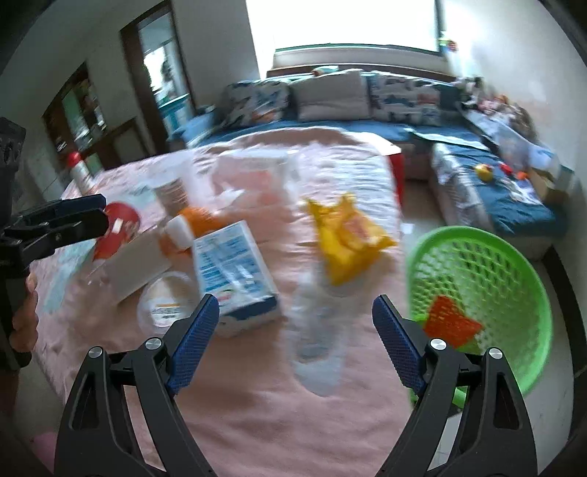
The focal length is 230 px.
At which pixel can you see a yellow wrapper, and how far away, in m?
[347, 235], 0.224 m

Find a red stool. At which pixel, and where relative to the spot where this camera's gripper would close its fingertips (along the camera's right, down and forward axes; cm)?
(397, 165), offset (40.7, -32.0, 67.9)

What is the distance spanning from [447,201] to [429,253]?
1033 mm

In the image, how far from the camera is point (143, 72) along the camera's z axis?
5.685ft

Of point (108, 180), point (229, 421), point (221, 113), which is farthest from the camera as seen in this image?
point (221, 113)

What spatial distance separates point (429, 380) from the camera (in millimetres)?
54

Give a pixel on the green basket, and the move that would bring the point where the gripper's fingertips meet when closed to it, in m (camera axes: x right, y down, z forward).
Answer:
(484,289), offset (0.334, 0.058, 0.160)

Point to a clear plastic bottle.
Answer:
(319, 319)

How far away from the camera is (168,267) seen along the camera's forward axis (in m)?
0.257

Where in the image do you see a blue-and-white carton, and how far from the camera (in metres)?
(234, 273), 0.194 metres

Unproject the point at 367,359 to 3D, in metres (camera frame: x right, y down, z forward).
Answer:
(0.060, 0.102, 0.161)

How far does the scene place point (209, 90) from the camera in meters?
1.804

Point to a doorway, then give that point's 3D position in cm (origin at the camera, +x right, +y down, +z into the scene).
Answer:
[158, 73], at (-241.3, -285.6, 264.0)

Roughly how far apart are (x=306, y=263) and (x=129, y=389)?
0.245m

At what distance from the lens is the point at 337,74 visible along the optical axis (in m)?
1.475

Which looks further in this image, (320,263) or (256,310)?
(320,263)

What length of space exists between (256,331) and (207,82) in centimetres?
240.3

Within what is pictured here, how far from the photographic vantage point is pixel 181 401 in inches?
5.63

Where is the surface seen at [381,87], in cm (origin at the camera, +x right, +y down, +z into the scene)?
(69.7, -120.5, 144.5)

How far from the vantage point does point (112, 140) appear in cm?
205.7

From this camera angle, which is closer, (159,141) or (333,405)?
(333,405)

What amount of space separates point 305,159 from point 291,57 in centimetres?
241.9

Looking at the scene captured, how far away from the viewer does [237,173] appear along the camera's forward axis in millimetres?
287
